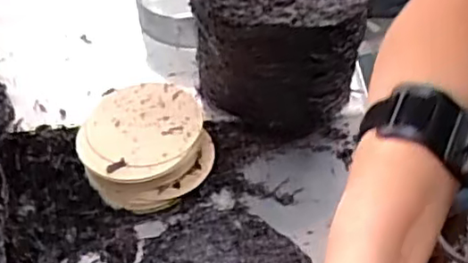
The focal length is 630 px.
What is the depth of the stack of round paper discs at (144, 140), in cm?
78.9
